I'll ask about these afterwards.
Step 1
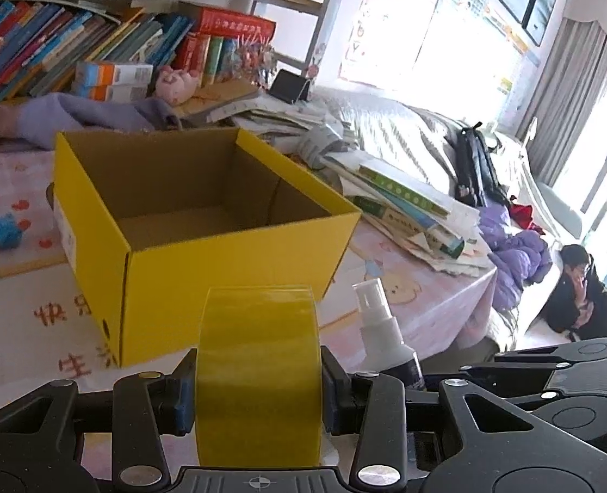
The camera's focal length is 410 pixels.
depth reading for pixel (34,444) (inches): 2
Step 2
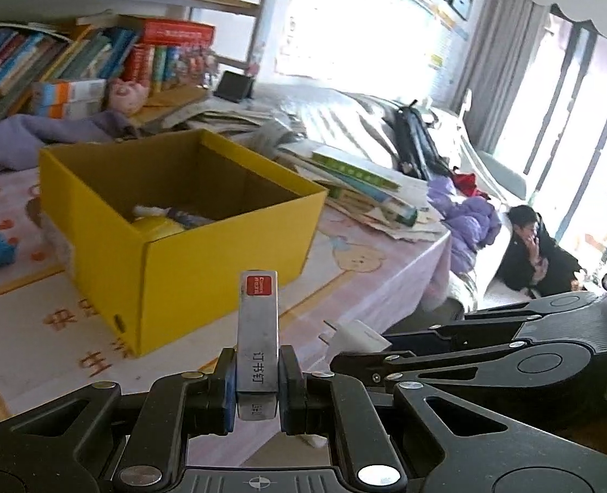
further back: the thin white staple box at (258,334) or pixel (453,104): pixel (453,104)
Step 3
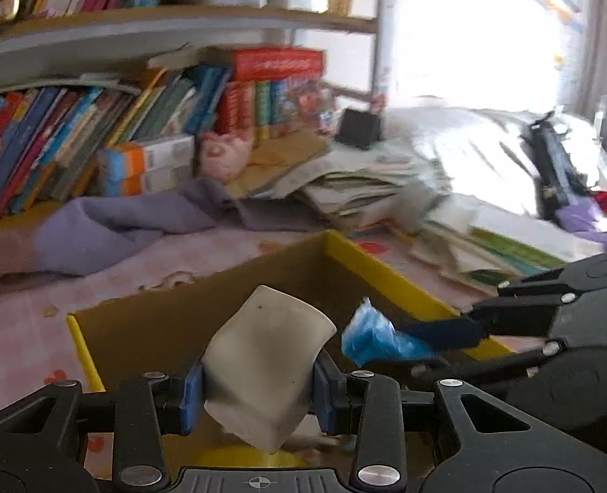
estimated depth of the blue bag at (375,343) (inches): 8
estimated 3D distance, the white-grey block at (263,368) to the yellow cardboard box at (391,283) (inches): 8
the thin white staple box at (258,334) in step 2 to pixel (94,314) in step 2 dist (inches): 11
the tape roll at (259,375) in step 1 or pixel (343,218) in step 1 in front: tape roll at (259,375) in step 1
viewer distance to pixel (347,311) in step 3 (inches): 15
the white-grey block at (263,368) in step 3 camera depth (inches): 5
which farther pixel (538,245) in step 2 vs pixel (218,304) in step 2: pixel (538,245) in step 2
